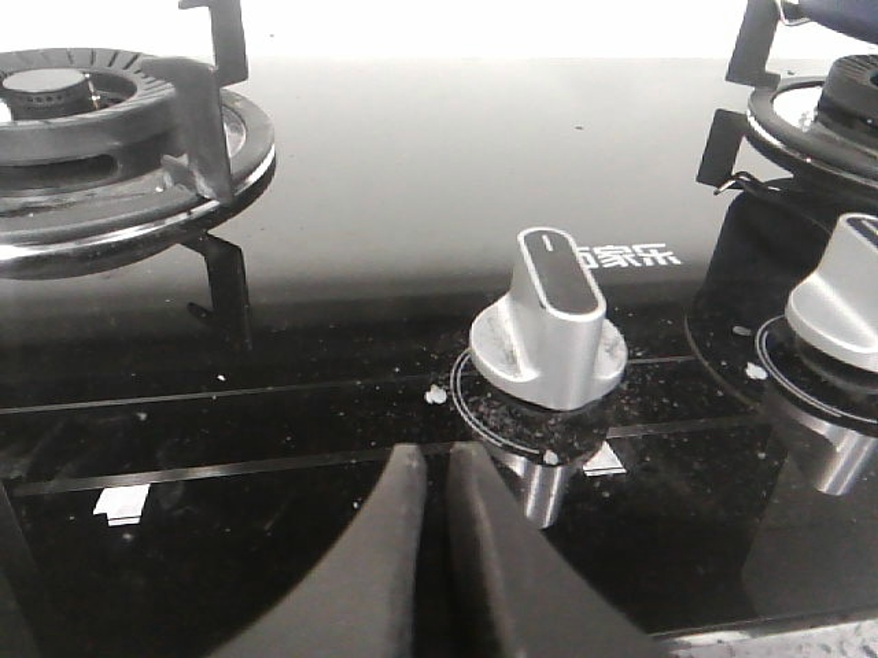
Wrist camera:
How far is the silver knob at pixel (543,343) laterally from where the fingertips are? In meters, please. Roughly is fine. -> 0.03 to the right
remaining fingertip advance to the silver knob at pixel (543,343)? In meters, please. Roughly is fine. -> 0.06
